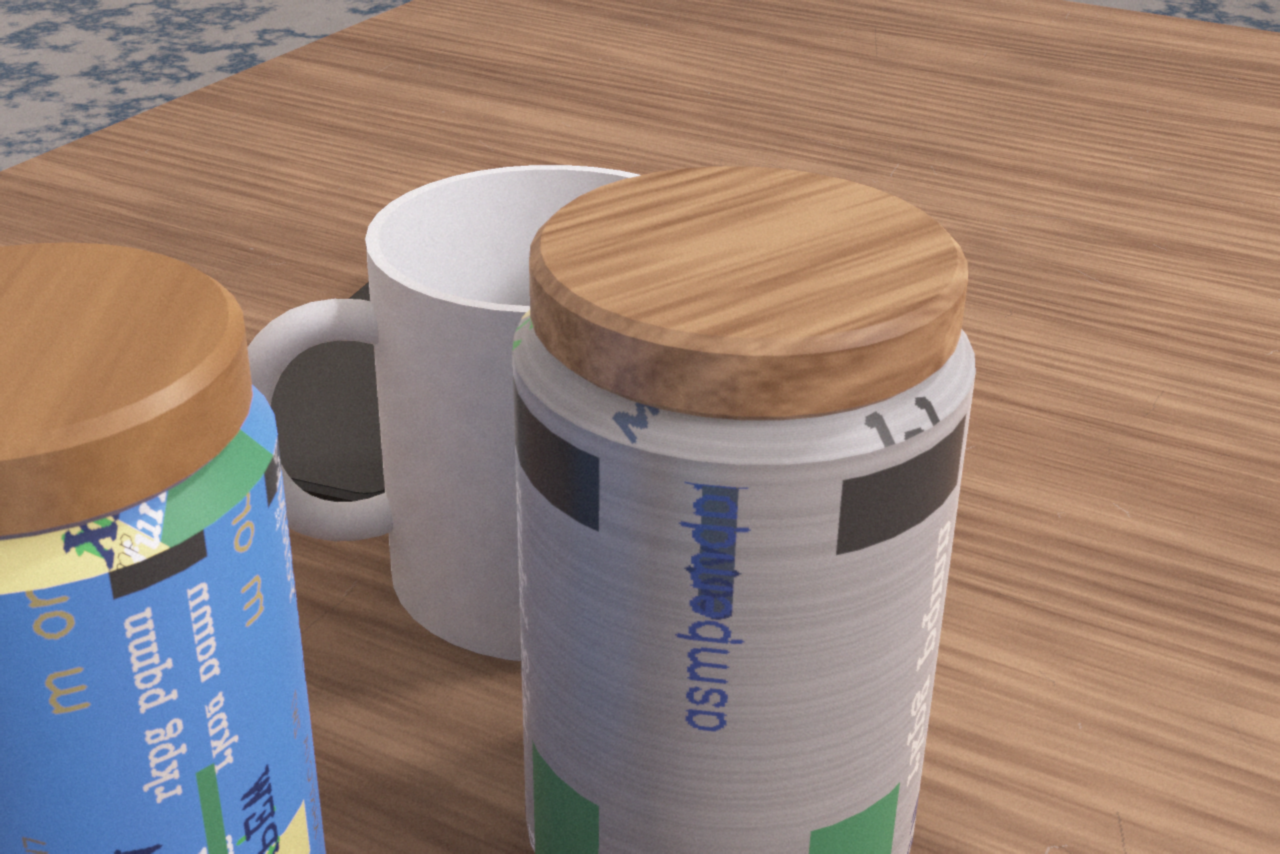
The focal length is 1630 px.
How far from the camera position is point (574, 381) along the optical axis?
27.5 cm

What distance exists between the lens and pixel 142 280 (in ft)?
0.799

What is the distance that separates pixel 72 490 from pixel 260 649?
45 millimetres

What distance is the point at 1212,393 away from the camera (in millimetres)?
529

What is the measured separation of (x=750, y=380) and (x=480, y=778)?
15.2 centimetres

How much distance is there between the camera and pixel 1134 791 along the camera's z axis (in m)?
0.369

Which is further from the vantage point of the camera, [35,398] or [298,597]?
[298,597]

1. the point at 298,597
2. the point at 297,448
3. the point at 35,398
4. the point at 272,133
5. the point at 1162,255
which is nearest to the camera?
the point at 35,398

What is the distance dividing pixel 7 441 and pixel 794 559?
0.413ft

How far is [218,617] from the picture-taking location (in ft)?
0.757

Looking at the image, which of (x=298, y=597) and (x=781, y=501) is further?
(x=298, y=597)

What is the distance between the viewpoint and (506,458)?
0.376 m

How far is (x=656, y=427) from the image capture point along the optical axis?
0.265 meters

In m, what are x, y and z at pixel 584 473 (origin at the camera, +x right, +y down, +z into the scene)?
(-0.009, 0.008, 0.274)

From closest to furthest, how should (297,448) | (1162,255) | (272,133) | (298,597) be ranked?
(298,597), (297,448), (1162,255), (272,133)

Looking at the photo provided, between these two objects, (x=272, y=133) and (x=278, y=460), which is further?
(x=272, y=133)

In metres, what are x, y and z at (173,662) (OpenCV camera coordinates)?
(-0.065, 0.033, 0.227)

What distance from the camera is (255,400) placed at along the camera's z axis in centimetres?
24.9

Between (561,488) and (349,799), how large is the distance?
0.120 m

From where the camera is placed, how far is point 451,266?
431 mm

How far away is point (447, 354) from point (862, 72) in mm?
490

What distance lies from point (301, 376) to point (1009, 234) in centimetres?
28.6

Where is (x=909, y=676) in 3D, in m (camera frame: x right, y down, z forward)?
(0.050, 0.046, 0.302)
